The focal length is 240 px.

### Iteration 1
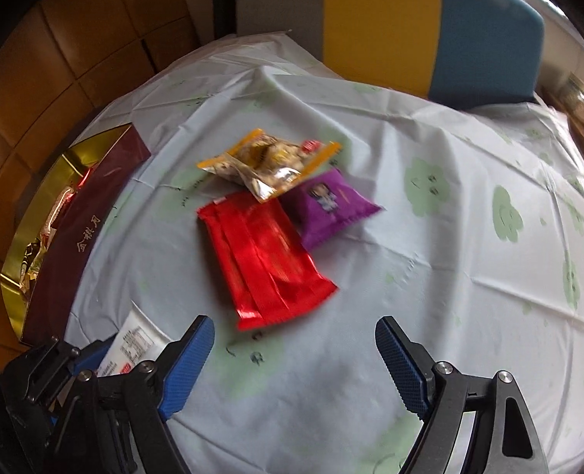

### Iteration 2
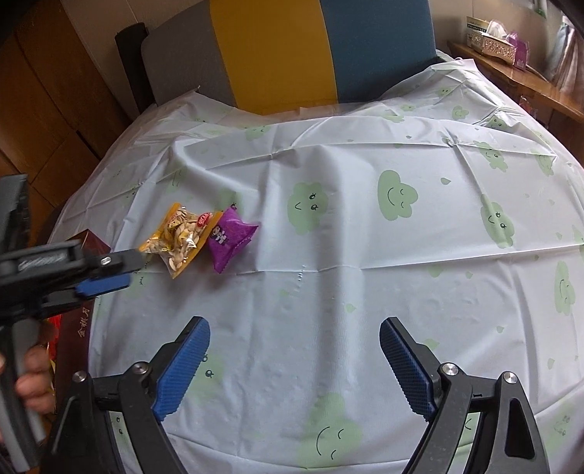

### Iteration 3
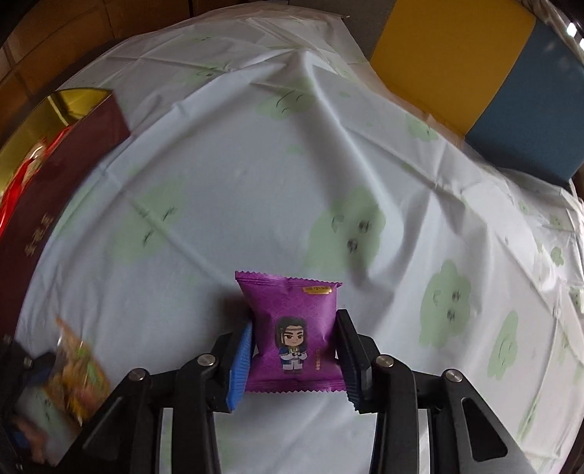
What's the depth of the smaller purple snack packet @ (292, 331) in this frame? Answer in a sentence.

Its depth is about 97 mm.

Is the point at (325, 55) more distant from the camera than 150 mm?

yes

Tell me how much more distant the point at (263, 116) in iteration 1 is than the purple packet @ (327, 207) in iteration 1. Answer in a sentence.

My estimate is 104 mm.

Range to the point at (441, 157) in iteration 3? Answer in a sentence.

The depth is 200 mm.

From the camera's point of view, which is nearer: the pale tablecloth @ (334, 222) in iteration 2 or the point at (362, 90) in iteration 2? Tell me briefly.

The pale tablecloth @ (334, 222) in iteration 2, I think.

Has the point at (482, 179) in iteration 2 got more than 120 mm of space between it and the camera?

yes

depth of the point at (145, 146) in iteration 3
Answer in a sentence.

I'd say 172 mm.

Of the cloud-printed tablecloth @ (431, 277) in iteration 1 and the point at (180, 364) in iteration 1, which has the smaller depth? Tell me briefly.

Should be the point at (180, 364) in iteration 1.

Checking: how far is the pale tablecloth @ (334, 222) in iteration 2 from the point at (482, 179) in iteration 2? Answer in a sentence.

It comes to 205 mm.

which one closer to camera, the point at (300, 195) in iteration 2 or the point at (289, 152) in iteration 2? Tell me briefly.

Closer: the point at (300, 195) in iteration 2

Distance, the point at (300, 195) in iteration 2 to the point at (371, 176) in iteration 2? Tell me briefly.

Best guess: 85 mm.

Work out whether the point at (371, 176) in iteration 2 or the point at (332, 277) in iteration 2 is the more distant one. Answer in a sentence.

It's the point at (371, 176) in iteration 2.

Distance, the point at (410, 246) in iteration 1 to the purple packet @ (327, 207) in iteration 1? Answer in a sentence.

It's about 70 mm.

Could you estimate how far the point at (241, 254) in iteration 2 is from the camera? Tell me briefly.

Approximately 235 mm.

